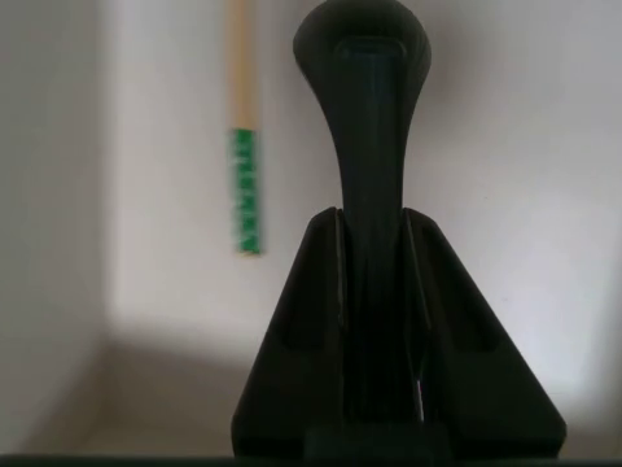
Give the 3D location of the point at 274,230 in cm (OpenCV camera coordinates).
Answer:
(-2.2, -0.2, 26.6)

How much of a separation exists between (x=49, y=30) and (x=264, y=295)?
0.612 ft

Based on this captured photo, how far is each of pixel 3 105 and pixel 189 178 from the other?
0.096m

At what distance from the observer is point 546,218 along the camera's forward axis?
0.752ft

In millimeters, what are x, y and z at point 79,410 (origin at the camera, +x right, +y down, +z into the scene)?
(-148, 114, 279)

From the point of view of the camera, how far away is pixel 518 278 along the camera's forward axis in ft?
0.785

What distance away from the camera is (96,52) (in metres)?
0.247

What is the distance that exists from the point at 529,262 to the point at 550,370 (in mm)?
69

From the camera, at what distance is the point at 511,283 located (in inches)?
9.48

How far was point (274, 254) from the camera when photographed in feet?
0.894

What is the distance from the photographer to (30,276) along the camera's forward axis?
0.753 feet

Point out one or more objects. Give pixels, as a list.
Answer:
- chopsticks [242,143]

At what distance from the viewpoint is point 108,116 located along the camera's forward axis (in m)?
0.261

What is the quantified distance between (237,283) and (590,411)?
0.235 metres

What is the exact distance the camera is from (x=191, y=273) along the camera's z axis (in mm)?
290
